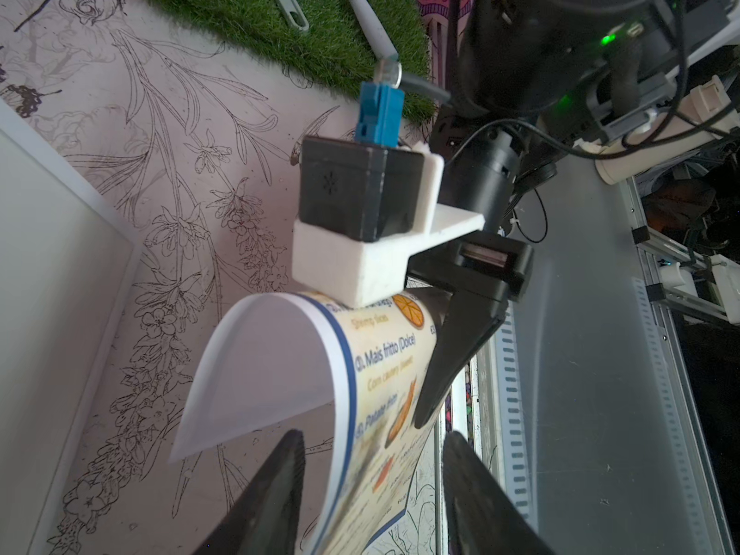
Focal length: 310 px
> Tell me the distance from the viewpoint to the spot at <447, 421>. No need to be exact. Reply in plain English.
The range from the camera to the spot at <447, 421> is 327 millimetres.
> What is the depth value of the white board near <20, 313>? No need to be exact. Reply in plain English.
The white board near <20, 313> sits 166 millimetres from the camera.
> How far is the spot at <176, 514> from me, looking through this camera? No need to be exact. Reply in plain English.
The distance from the camera to the spot at <176, 514> is 219 millimetres.
> Can you tell me which is farther away, the spot at <205, 98> or the spot at <360, 112>? Reply in plain English.
Between the spot at <205, 98> and the spot at <360, 112>, the more distant from the lens is the spot at <205, 98>.
> Tell me which of the spot at <455, 498> and the spot at <553, 249> is more distant from the lens. Reply in plain English.
As for the spot at <455, 498> and the spot at <553, 249>, the farther away is the spot at <553, 249>.
